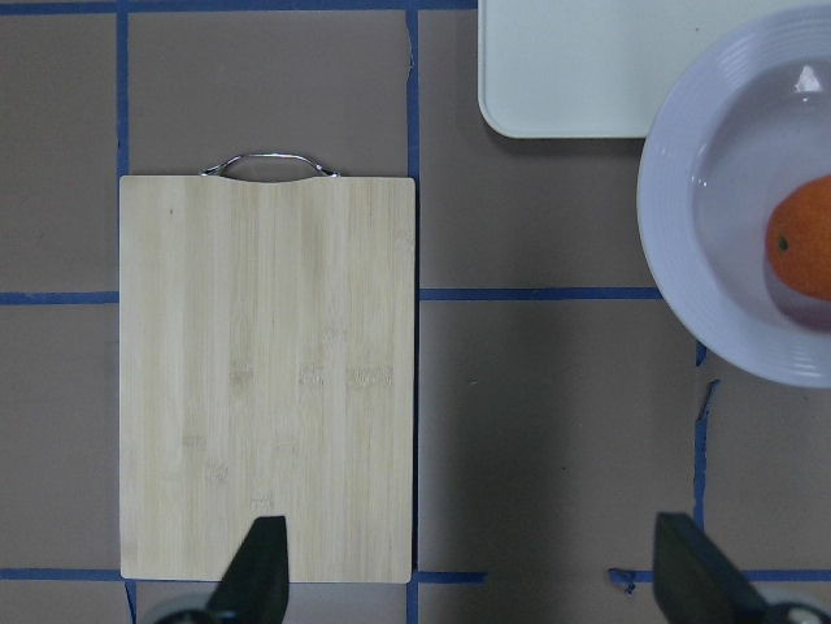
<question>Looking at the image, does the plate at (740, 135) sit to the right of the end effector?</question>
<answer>yes</answer>
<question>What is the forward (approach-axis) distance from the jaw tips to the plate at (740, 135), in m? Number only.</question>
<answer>0.237</answer>
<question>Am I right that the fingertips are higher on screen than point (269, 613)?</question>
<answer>yes</answer>
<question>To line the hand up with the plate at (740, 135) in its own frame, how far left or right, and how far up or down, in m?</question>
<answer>0.188 to the right, 0.144 up</answer>
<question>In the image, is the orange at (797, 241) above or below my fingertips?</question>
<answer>above</answer>
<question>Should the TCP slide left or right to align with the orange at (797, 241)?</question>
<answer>right</answer>
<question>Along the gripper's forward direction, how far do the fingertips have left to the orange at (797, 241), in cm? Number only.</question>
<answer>21.2</answer>
